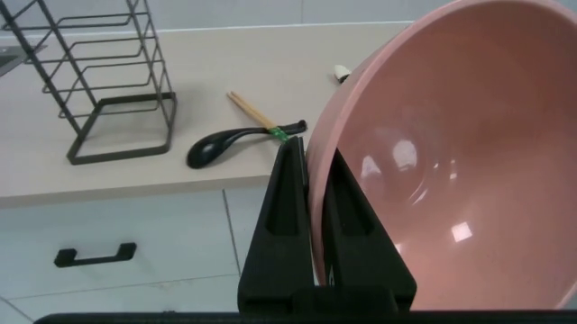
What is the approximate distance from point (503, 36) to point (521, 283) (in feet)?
0.373

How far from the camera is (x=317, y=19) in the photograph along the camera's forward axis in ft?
2.702

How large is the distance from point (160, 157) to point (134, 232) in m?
0.120

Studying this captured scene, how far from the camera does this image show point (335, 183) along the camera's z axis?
9.1 cm

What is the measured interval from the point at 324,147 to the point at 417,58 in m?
0.070

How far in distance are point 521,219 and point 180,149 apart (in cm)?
35.1

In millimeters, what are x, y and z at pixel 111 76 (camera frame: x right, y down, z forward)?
(-337, -175, 566)

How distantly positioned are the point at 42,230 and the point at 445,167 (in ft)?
1.559

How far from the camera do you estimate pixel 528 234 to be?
147 millimetres

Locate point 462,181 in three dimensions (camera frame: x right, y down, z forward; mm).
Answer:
(98, 8, 163)

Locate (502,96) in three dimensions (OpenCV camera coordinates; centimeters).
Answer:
(9.9, -3.3, 13.4)

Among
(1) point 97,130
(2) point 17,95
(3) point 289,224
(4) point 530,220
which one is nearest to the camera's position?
(3) point 289,224

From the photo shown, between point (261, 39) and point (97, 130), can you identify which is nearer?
point (97, 130)

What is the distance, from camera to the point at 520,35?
0.350 ft

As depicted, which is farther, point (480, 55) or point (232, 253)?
point (232, 253)

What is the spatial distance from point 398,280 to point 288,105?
42.5cm

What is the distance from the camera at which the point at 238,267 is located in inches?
19.12

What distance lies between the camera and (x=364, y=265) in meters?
0.066

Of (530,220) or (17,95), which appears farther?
(17,95)

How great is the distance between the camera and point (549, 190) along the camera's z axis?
5.63 inches

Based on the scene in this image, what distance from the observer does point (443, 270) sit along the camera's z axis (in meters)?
0.154

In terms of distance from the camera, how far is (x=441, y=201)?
165mm

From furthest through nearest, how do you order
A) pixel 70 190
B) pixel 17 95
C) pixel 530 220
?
1. pixel 17 95
2. pixel 70 190
3. pixel 530 220
